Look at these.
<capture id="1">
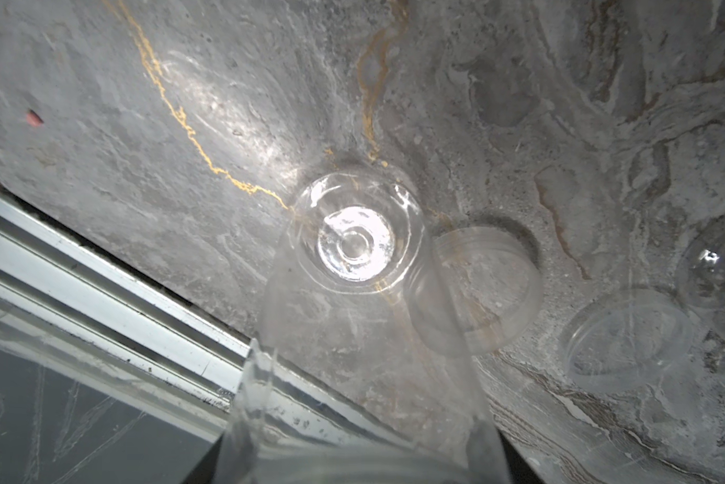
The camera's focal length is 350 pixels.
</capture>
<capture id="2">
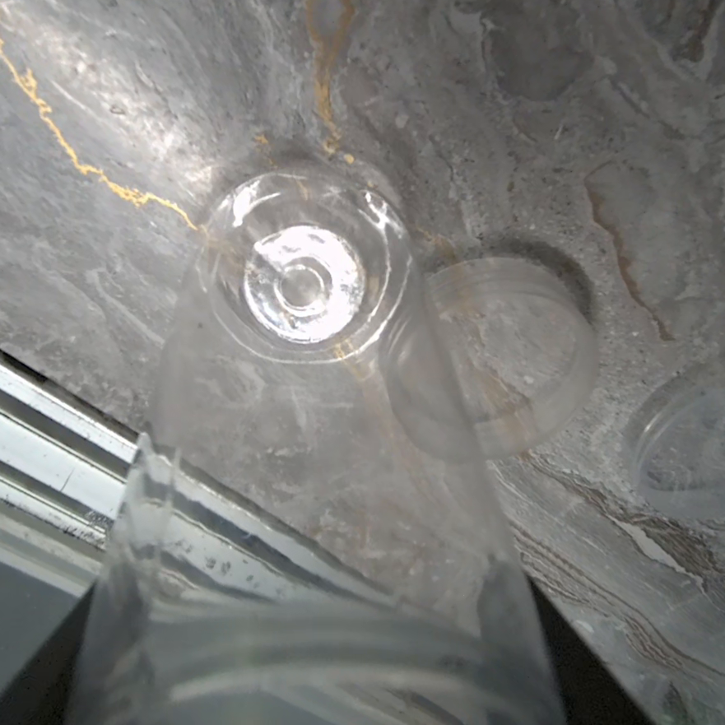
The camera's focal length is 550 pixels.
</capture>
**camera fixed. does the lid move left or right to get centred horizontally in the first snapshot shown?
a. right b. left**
b. left

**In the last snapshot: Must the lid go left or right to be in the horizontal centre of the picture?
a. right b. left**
b. left

